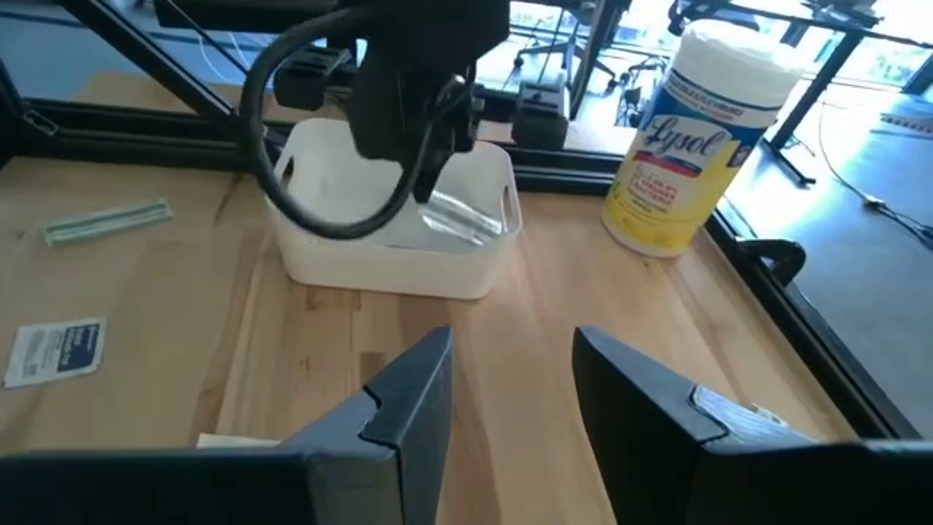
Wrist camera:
From fingertips to the white lid, what's the distance? Roughly 386 mm.
